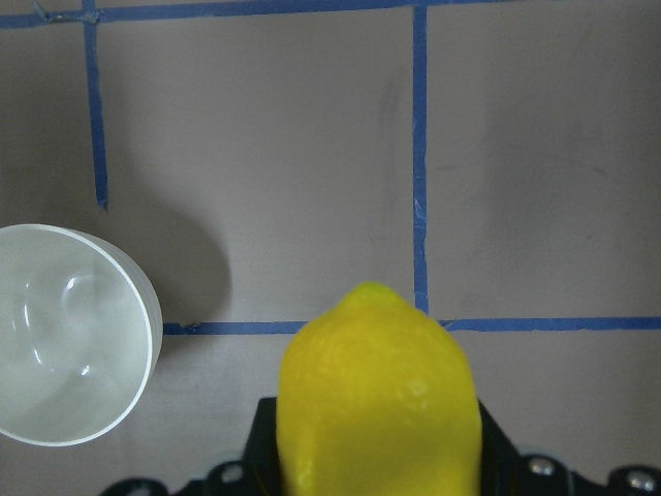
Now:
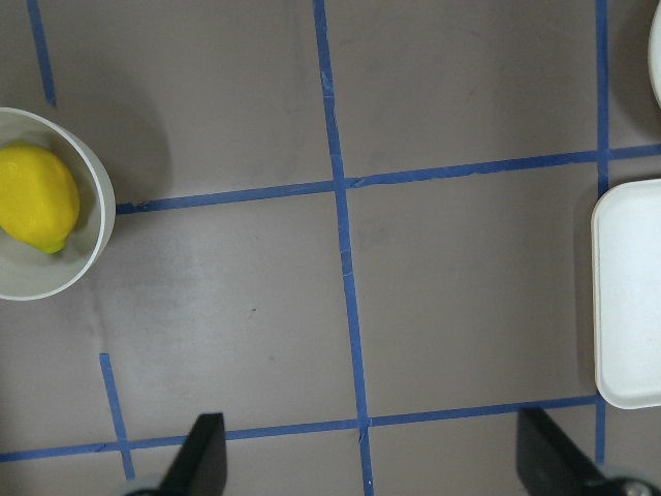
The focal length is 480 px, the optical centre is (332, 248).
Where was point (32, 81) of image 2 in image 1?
[84, 179]
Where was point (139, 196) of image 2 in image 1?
[189, 317]
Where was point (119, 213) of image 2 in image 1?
[165, 334]
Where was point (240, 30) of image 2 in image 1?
[325, 145]
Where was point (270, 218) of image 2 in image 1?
hidden
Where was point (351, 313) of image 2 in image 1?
hidden
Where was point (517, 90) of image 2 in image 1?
[645, 239]
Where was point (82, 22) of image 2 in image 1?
[147, 120]
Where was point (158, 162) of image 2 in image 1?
[215, 282]
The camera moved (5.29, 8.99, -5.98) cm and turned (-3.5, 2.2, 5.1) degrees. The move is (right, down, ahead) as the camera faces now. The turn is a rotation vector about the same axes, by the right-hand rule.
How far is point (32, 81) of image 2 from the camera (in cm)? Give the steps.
Match in image 1: (84, 179)
Lens distortion: small
Corrected for the turn = (84, 179) rotated by (3.5, -2.2, -5.1) degrees = (51, 171)
Disparity in y = 171 - 81 = 90 px
Pixels from centre = 171 - 248 = -77 px
Depth = (focal length * move down - pixels from centre * move ahead) / disparity = (480 * 8.99 - (-77) * (-5.98)) / 90 = (4315.2 - 460.46) / 90 = 3854.74 / 90 = 42.8 cm
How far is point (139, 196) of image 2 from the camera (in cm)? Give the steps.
Match in image 1: (189, 317)
Lens distortion: small
Corrected for the turn = (189, 317) rotated by (3.5, -2.2, -5.1) degrees = (175, 301)
Disparity in y = 301 - 196 = 105 px
Pixels from centre = 301 - 248 = 53 px
Depth = (focal length * move down - pixels from centre * move ahead) / disparity = (480 * 8.99 - 53 * (-5.98)) / 105 = (4315.2 - (-316.94)) / 105 = 4632.14 / 105 = 44.1 cm
